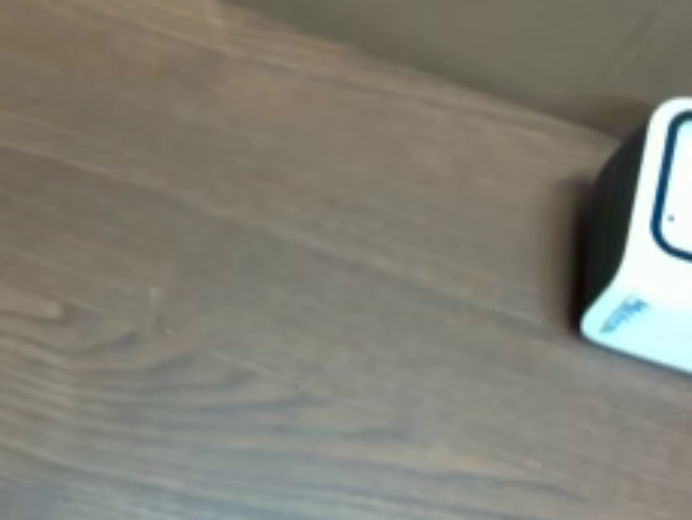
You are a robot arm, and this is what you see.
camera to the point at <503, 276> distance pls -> about 593 millimetres
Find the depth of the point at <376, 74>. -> about 648 millimetres
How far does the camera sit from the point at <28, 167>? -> about 524 millimetres
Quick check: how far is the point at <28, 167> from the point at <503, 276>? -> about 276 millimetres
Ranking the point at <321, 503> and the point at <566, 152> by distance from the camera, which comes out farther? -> the point at <566, 152>
